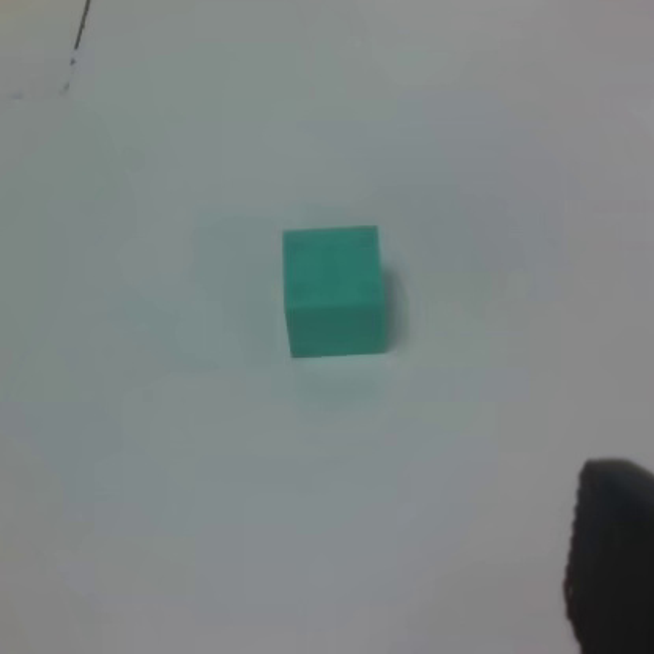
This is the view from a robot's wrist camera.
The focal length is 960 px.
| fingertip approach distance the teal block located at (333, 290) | 25.8 cm |
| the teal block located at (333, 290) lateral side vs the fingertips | right |
